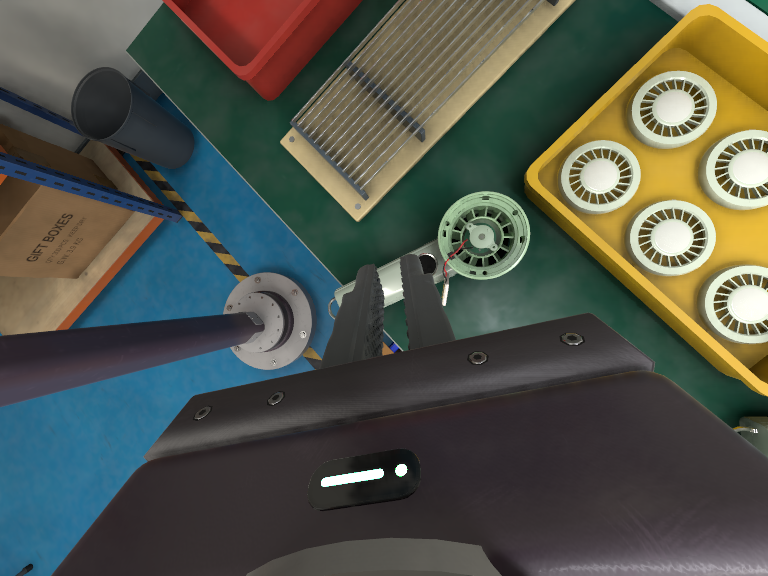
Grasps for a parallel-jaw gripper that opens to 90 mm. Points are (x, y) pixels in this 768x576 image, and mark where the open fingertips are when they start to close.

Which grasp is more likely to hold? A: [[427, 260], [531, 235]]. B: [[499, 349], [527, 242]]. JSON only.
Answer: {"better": "A", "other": "finger_hits_object"}

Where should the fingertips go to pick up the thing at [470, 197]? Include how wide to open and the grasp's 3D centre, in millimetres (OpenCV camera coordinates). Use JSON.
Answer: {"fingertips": [[435, 212], [518, 276]], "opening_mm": 84, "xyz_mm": [74, -36, 234]}

